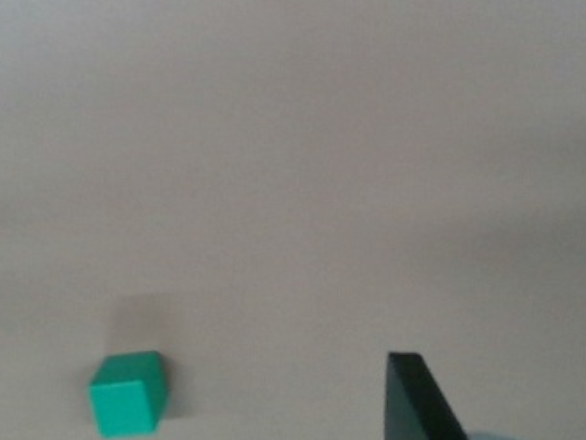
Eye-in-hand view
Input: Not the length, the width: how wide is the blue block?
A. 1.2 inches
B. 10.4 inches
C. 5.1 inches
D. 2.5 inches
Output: D
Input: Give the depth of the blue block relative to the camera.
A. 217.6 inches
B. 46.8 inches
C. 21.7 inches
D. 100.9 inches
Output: C
